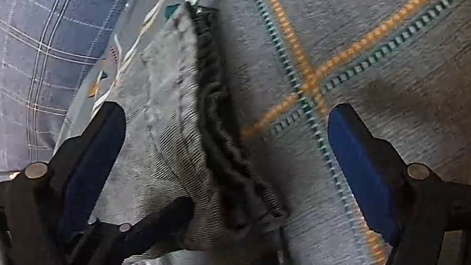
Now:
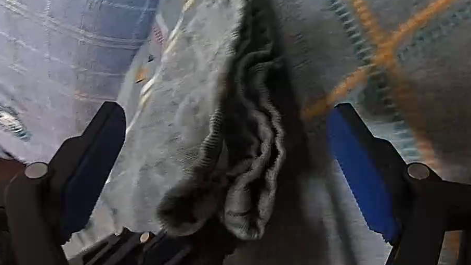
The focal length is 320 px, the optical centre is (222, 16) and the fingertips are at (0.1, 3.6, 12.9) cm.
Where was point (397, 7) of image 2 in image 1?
[325, 46]
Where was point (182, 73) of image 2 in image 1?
[136, 92]
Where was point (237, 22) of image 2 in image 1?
[192, 53]
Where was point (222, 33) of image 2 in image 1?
[176, 61]
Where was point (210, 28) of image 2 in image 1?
[166, 55]
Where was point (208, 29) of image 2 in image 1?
[164, 56]
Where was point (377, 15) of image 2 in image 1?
[308, 52]
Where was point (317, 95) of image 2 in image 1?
[254, 116]
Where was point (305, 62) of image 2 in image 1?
[247, 89]
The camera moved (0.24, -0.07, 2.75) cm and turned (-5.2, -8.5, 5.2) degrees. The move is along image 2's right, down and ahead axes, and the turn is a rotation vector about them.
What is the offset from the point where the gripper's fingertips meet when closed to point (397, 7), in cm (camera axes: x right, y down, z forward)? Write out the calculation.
In image 1: (325, 46)
Lens distortion: too large to triangulate
Depth by eye: about 12.1 cm
Right of the camera: about 7.4 cm
Down from the camera: about -0.4 cm
Offset = (right, down, depth) - fingertips = (7.4, -0.4, 12.1) - (0.1, 3.6, 12.9) = (7.3, -4.0, -0.8) cm
Is that point where the fingertips would close? no
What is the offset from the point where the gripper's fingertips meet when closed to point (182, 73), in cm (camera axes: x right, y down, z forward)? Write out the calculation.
In image 1: (136, 92)
Lens distortion: too large to triangulate
Depth by eye: about 22.0 cm
Right of the camera = (x - centre x) * depth / focal length = (182 - 222) * 22.0 / 320 = -2.8 cm
Down from the camera = (y - centre y) * depth / focal length = (73 - 16) * 22.0 / 320 = 3.9 cm
Offset = (right, down, depth) - fingertips = (-2.8, 3.9, 22.0) - (0.1, 3.6, 12.9) = (-2.9, 0.3, 9.1) cm
Is that point where the fingertips would close? no
